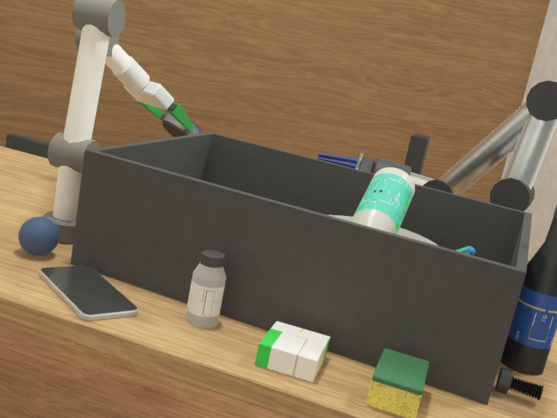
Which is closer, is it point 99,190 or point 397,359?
point 397,359

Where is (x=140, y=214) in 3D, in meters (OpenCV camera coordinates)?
(-0.189, 0.007, 0.972)

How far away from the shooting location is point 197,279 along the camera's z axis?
0.893 m

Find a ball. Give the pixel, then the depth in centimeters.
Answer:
(38, 236), 100.4 centimeters

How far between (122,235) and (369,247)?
0.351 metres

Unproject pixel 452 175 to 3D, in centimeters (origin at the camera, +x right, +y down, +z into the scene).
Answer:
(33.3, -6.3, 135.2)

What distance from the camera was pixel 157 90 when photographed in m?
1.354

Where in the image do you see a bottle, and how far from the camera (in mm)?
(207, 290), 891 mm

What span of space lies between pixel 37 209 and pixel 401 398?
759 millimetres

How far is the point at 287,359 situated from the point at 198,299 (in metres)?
0.149

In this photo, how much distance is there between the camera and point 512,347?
37.97 inches

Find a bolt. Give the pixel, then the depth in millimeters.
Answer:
(517, 384), 876 millimeters

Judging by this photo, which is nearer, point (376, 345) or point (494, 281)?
point (494, 281)

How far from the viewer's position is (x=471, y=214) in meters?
1.199

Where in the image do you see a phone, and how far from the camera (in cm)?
(88, 292), 91.9 cm

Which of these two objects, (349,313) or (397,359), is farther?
(349,313)

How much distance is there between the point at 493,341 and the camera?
83.2 centimetres

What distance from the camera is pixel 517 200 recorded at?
4.059 feet

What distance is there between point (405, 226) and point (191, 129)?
0.485 m

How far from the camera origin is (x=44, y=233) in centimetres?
100.8

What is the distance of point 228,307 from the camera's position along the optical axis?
0.948 meters
